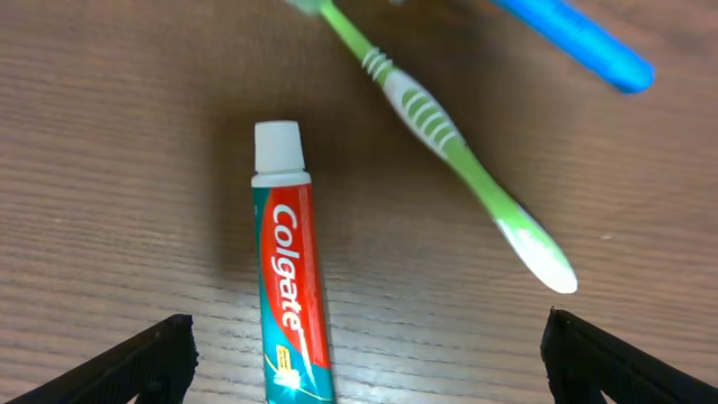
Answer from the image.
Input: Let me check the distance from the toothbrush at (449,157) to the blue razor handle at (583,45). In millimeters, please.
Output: 70
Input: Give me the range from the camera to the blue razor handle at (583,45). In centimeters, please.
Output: 14.3
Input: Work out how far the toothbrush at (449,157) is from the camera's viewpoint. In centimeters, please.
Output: 14.5
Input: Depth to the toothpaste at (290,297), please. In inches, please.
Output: 5.2
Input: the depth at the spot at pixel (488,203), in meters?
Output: 0.149
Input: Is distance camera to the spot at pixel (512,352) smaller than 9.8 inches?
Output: Yes.
